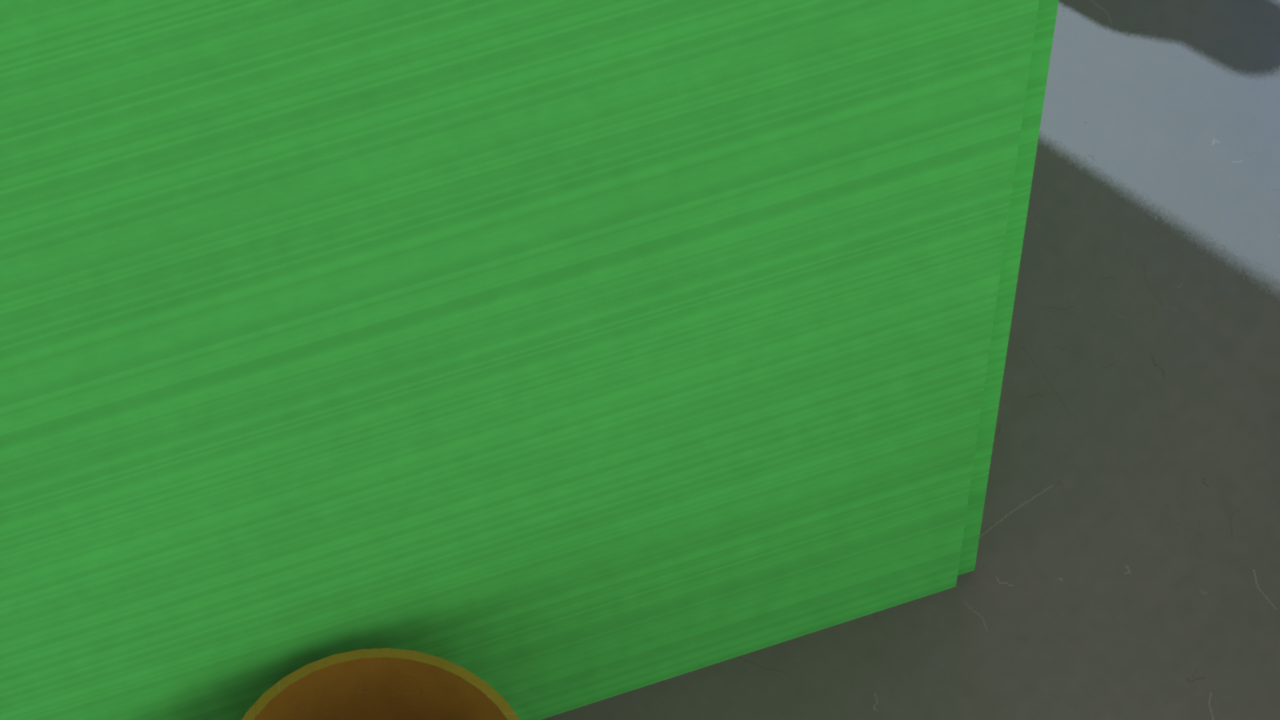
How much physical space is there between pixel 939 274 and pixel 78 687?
0.27 m

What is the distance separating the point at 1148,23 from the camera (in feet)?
5.23

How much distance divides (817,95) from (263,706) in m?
0.26

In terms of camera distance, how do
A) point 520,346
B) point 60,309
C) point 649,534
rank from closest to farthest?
point 60,309, point 520,346, point 649,534

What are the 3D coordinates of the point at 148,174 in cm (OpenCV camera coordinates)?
(-12.0, -4.5, 114.1)

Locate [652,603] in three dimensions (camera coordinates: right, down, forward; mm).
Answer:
(4, 73, 1405)

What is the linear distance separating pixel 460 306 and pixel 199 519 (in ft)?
0.33

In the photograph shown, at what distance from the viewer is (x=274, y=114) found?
1140mm

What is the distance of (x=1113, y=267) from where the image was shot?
1536mm

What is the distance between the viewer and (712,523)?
1380 millimetres

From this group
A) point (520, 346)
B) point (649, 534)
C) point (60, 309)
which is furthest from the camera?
point (649, 534)

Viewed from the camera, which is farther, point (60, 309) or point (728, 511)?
point (728, 511)

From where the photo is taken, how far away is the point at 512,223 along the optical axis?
121.6cm

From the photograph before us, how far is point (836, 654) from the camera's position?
57.21 inches

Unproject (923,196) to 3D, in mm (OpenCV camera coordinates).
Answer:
(77, -45, 1278)

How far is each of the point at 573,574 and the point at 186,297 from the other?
22.3cm

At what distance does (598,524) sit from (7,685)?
0.579ft

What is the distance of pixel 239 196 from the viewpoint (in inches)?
45.76

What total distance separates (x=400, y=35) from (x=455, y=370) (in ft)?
0.50

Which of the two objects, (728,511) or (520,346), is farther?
(728,511)

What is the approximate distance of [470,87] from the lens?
1161mm

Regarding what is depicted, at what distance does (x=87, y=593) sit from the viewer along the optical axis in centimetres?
128.5

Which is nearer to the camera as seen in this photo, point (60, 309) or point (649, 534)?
point (60, 309)
